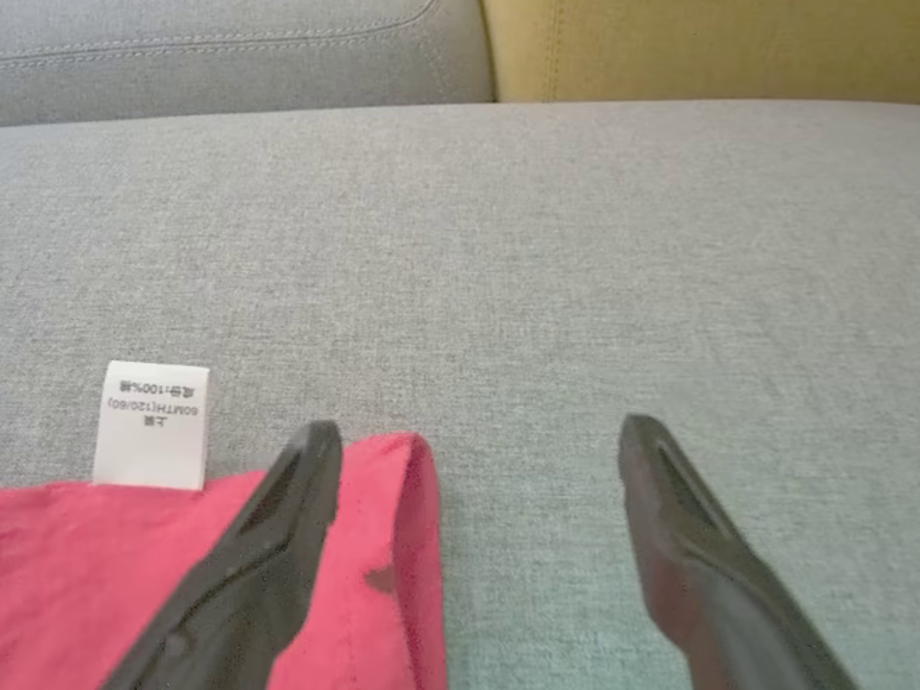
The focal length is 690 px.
[request] Give me the width of the white care label, please. [cm]
[reply] 3.1
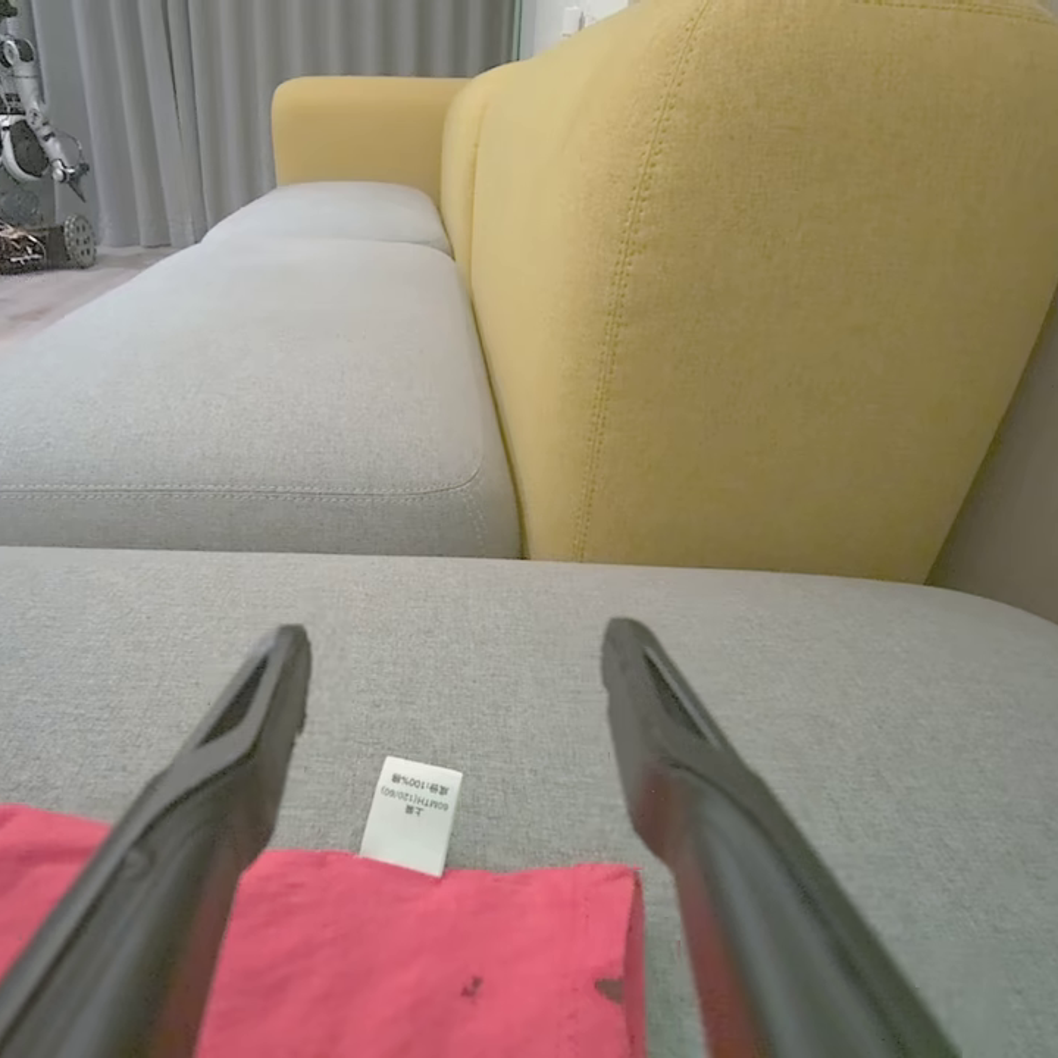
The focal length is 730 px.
[request] Give me the width of the label, please. [cm]
[reply] 2.8
